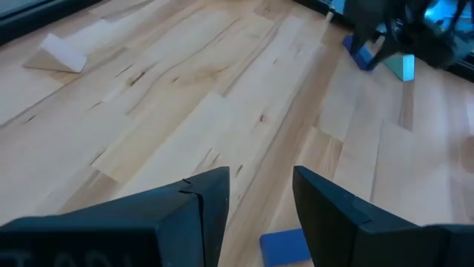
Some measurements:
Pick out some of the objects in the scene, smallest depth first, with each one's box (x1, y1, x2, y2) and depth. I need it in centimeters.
1. blue block: [260, 228, 311, 267], 20.5 cm
2. wooden triangular block: [23, 33, 87, 73], 25.8 cm

